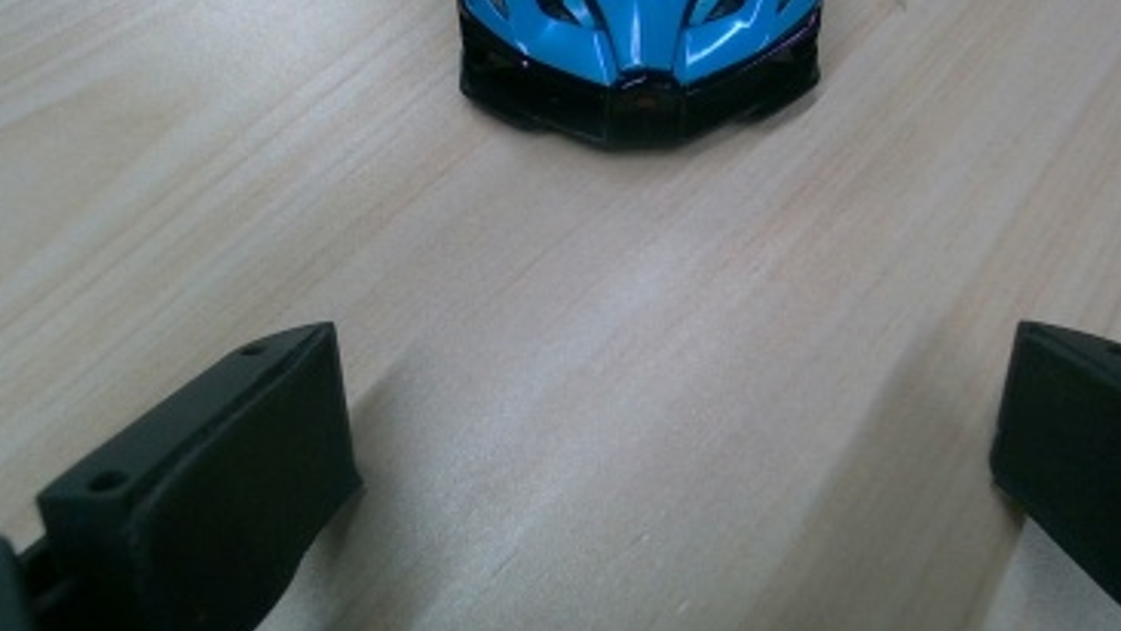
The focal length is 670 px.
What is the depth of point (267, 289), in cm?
11.0
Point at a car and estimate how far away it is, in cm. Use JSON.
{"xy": [638, 35], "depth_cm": 11.0}
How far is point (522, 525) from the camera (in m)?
0.094
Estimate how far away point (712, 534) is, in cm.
9.3
